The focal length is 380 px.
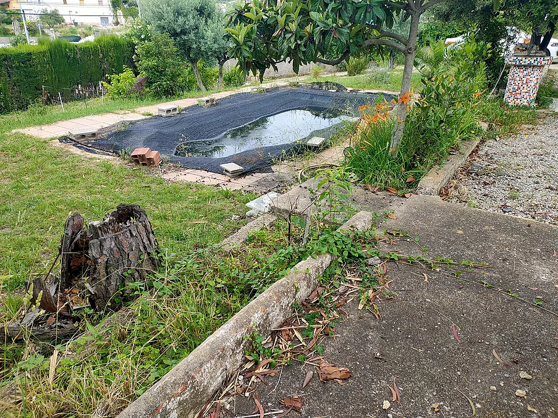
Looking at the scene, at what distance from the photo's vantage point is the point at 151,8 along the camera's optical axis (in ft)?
36.3

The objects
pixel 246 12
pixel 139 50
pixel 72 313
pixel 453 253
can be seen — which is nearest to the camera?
pixel 72 313

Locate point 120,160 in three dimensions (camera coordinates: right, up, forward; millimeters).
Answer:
(-2410, 741, 5730)

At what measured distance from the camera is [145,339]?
1.90 meters

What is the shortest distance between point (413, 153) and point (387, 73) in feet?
32.1

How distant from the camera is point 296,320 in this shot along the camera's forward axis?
2.05m

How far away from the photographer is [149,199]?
14.0 feet

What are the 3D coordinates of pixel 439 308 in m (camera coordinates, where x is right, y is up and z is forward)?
(0.89, -0.55, 2.10)

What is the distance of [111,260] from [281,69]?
17006mm

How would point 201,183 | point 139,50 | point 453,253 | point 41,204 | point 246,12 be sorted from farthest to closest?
point 139,50 → point 201,183 → point 41,204 → point 246,12 → point 453,253

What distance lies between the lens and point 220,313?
6.77 ft

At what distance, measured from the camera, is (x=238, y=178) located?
510cm

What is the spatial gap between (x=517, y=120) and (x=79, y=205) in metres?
7.14

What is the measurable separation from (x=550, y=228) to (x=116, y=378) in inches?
122

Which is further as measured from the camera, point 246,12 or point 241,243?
point 246,12

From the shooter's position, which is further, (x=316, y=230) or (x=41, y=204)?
(x=41, y=204)

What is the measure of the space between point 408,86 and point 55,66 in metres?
11.0

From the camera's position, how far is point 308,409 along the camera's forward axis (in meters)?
1.56

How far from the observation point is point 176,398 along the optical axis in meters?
1.43

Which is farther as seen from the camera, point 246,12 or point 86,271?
point 246,12

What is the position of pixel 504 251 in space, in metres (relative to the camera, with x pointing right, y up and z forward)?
(1.56, -0.29, 2.61)

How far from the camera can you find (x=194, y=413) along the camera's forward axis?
1.51m

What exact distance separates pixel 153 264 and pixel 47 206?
7.49ft
